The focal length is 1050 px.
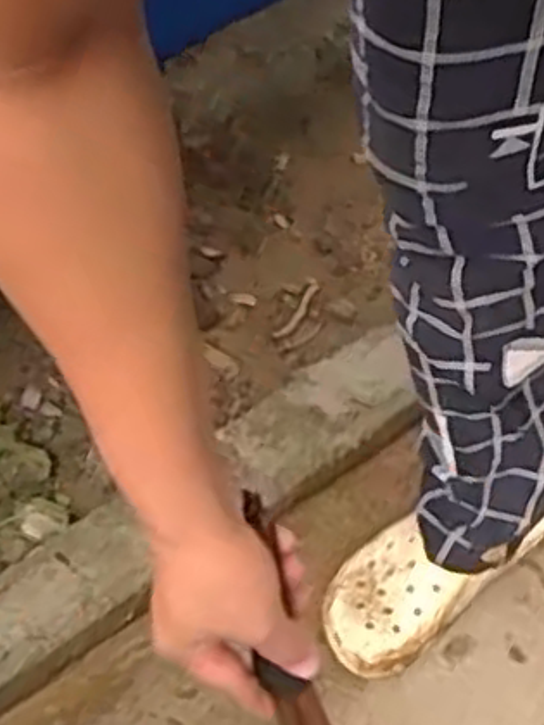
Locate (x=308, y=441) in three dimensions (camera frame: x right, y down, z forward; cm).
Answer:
(3.6, 7.6, 100.7)

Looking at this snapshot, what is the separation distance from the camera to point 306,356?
113.7 cm

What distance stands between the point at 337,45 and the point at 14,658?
2.892ft

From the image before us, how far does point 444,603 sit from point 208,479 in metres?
0.50

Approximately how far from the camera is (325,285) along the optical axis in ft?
3.93

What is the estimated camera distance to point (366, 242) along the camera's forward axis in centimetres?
123.2

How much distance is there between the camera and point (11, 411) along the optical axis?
1067 mm

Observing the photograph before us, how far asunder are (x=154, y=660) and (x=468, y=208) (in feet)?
1.69

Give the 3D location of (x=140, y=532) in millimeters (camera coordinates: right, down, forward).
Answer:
(-119, 156, 955)

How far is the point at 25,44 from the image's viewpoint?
0.36 metres

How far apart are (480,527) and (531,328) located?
232 mm

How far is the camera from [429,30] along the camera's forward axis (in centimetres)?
56.5

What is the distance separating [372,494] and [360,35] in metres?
0.54

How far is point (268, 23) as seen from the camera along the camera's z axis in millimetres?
1359

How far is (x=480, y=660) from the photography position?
3.058 feet

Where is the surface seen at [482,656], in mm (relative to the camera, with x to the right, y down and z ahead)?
(192, 269, 933)

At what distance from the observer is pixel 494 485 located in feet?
2.97

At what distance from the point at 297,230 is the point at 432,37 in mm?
673
